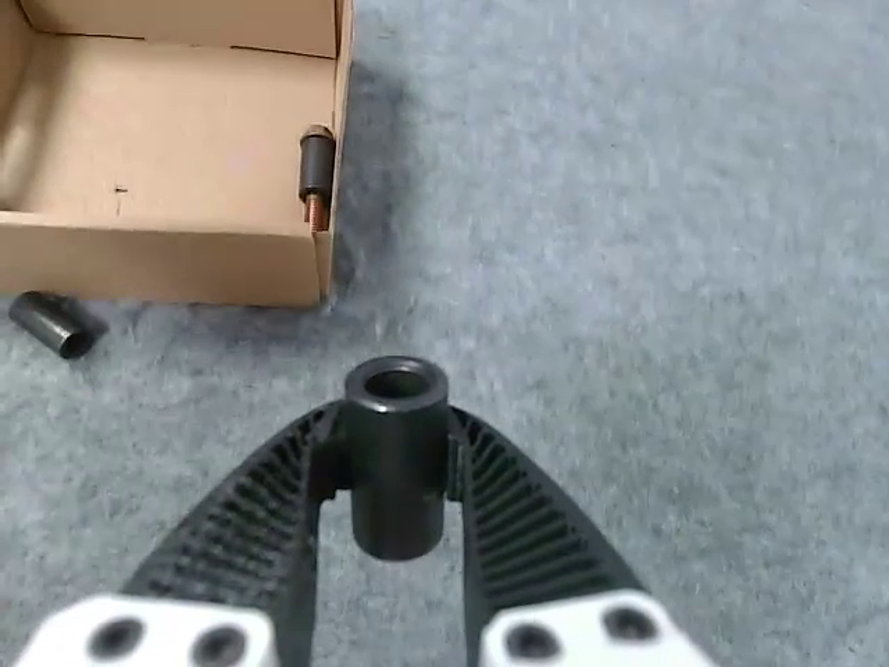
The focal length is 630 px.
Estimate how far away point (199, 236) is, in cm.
27.5
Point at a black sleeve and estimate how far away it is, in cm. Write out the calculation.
Location: (396, 478)
Edge pixels: (397, 356), (397, 560)
Size in the image = 560 - 356 = 204 px
Actual size ≈ 4.3 cm
Distance from the camera = focal length × actual size / size in the image = 630 × 4.3 / 204 = 13.3 cm
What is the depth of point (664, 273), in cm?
35.3
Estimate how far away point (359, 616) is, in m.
0.264
